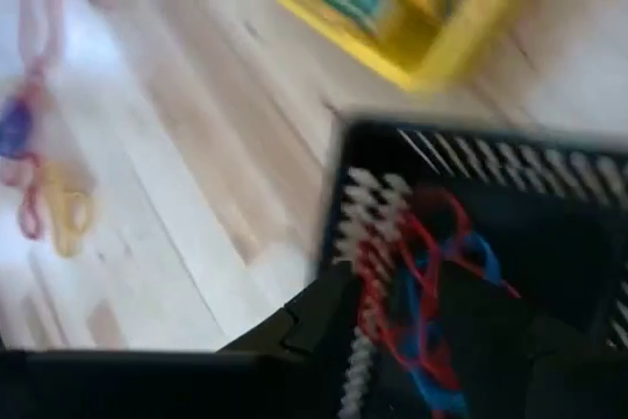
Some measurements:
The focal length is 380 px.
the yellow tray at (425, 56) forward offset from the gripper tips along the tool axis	1.4 inches
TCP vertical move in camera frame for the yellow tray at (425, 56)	Up
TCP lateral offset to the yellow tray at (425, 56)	0.4 inches to the right
